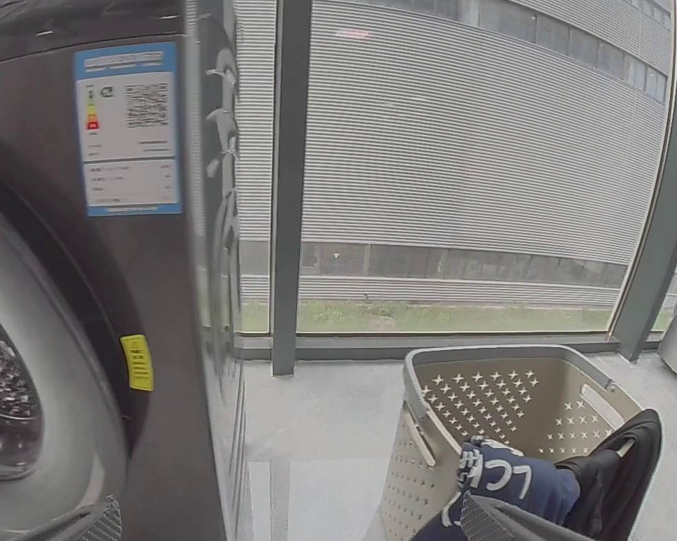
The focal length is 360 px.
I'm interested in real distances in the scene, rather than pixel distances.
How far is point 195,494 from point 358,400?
693 mm

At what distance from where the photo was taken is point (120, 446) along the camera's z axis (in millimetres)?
231

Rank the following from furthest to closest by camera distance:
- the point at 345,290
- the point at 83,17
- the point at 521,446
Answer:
the point at 345,290 → the point at 521,446 → the point at 83,17

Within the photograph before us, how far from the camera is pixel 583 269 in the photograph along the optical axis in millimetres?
1344

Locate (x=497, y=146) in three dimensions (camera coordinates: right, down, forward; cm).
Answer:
(49.9, -39.3, 110.4)

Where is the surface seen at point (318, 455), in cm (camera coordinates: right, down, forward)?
(-3.8, 42.2, 76.8)

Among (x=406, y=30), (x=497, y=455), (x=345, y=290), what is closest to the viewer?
(x=497, y=455)

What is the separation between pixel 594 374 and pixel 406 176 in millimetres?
725

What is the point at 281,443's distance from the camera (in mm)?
786

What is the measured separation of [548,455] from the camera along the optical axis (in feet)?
2.093

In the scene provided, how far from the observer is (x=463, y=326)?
1315mm

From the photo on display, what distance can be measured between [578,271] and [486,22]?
0.954 m

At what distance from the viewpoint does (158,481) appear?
1.018 feet

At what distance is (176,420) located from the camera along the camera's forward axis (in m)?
0.285

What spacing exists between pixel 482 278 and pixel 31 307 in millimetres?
1281

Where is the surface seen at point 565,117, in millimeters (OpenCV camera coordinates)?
(763, -525, 1110)

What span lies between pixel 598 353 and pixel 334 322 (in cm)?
117.1

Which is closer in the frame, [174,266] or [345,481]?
[174,266]

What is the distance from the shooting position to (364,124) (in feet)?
3.311

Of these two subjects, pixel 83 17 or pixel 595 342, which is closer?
pixel 83 17

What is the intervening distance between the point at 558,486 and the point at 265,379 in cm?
82.1

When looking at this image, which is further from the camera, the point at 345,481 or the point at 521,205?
the point at 521,205

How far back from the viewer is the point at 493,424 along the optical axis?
676 mm
